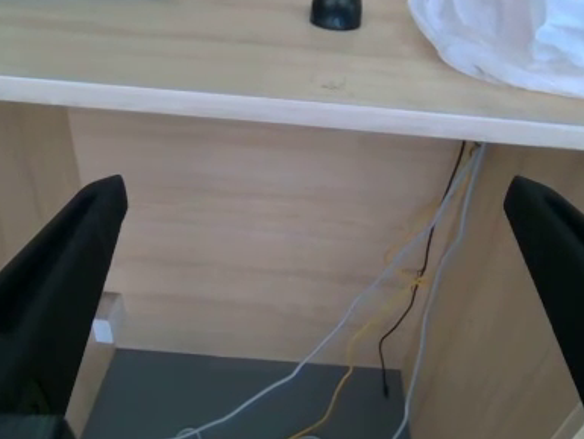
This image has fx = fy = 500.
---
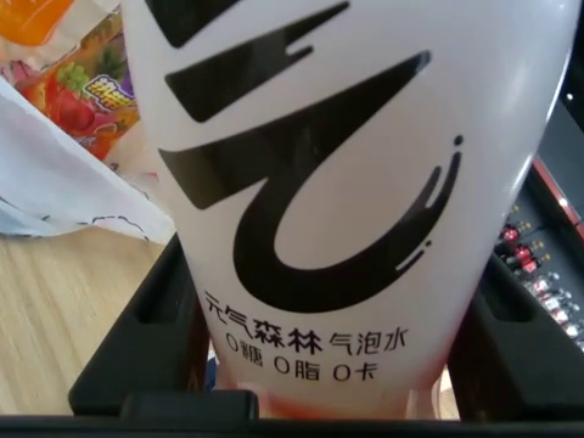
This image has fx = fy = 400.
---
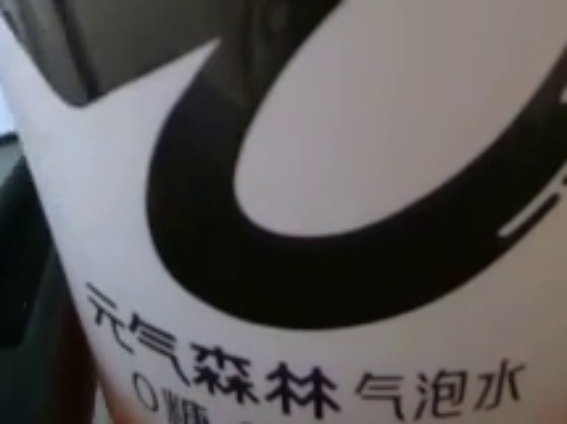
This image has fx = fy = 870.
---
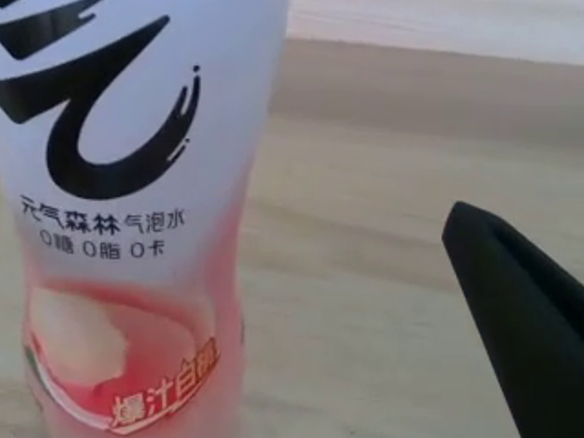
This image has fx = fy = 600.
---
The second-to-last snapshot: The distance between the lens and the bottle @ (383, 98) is 5.4 centimeters.
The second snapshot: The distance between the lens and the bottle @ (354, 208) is 5.5 centimeters.
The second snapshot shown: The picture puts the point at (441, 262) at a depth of 6.3 centimeters.
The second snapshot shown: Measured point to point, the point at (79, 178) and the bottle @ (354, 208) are 19.9 centimeters apart.
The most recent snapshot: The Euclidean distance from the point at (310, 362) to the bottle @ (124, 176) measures 14.8 centimeters.
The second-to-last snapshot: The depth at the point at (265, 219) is 6.1 centimeters.
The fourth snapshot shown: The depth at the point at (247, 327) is 24.1 centimeters.
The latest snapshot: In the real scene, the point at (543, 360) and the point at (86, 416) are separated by 10.3 centimeters, point to point.
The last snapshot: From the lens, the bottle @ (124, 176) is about 10.0 centimeters away.
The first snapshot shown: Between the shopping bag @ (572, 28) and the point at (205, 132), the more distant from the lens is the point at (205, 132).
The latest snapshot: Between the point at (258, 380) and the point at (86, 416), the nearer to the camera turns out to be the point at (86, 416).
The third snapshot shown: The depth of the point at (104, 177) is 6.4 centimeters.
